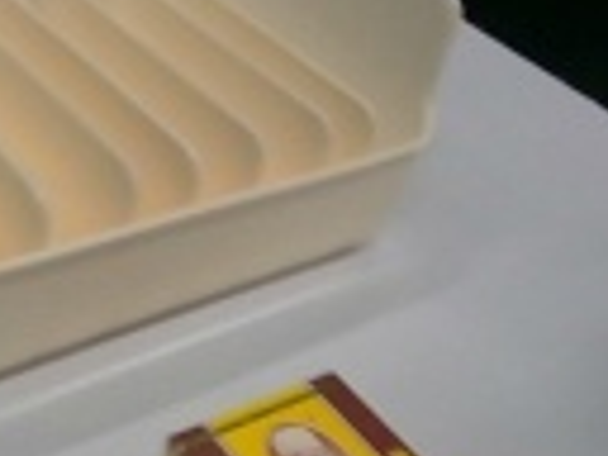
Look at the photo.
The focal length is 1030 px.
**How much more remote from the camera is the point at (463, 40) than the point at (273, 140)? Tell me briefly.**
22.9 centimetres behind.

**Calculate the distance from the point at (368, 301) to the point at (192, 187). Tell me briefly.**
Estimated: 9.5 centimetres.

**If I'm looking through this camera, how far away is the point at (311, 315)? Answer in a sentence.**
It's roughly 35.4 centimetres from the lens.

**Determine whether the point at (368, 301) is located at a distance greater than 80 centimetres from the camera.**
No.

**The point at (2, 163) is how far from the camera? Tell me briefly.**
Depth: 27.5 centimetres.

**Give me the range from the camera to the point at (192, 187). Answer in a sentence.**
That's 30.1 centimetres.

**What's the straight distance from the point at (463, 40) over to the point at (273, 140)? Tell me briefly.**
Roughly 25.7 centimetres.

